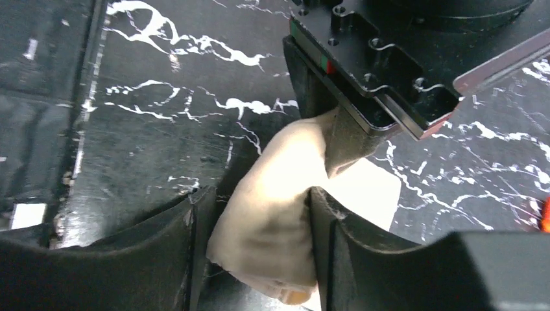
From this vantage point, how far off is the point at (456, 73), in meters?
0.080
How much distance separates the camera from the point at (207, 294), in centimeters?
14.3
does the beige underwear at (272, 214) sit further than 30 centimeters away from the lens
nope
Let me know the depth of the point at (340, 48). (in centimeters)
9.7
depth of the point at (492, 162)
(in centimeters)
28.4
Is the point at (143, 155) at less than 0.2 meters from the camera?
yep
